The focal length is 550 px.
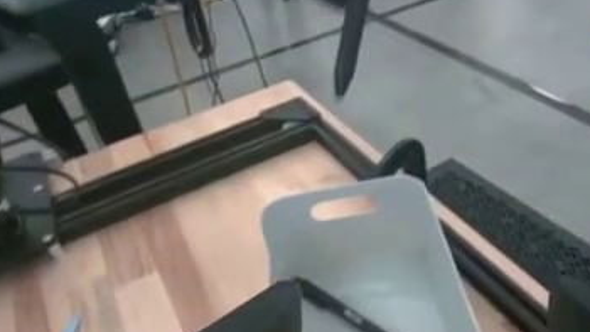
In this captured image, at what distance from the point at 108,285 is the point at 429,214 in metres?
0.312

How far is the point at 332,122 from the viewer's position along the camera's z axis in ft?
2.213

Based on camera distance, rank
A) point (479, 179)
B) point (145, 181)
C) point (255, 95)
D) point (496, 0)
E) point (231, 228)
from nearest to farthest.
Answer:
point (231, 228) → point (145, 181) → point (255, 95) → point (479, 179) → point (496, 0)

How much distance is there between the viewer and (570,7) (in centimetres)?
291.4

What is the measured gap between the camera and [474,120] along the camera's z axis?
2208 mm

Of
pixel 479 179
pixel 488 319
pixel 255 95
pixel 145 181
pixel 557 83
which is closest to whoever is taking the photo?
pixel 488 319

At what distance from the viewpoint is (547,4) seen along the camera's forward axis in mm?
3010

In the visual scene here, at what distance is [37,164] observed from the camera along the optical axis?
0.682m

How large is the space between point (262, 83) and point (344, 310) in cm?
247.1

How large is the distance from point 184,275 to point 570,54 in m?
2.517

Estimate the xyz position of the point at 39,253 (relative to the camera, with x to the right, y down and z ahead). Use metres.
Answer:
(-0.253, 0.089, 0.581)

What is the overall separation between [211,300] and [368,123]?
1.917 m

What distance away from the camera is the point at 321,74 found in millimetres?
2791

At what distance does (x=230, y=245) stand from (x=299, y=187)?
10.3cm

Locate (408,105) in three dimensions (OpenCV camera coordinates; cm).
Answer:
(51.0, -26.9, 240.9)

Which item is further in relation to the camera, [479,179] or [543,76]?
[543,76]

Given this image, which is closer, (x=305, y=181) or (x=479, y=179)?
(x=305, y=181)

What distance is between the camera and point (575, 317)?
0.283 ft

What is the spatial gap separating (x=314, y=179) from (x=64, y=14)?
524 mm

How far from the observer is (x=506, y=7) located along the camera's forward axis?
3.067 meters

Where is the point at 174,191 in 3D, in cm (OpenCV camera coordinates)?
(-13.1, 2.9, 63.3)

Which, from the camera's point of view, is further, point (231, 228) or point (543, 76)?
point (543, 76)

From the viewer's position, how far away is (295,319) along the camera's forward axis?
0.100 metres
